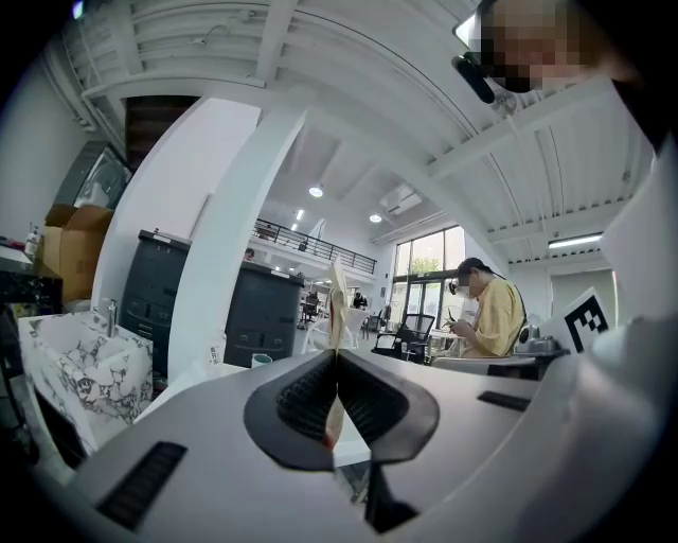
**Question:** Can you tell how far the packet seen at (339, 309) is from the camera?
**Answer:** 11.0 centimetres

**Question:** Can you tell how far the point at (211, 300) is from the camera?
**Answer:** 57.6 centimetres

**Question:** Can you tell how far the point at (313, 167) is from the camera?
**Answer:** 491.4 centimetres

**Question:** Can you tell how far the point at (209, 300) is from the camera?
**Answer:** 57.2 centimetres

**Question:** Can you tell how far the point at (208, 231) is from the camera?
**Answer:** 58.6 centimetres

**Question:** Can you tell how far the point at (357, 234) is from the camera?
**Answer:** 698.4 centimetres

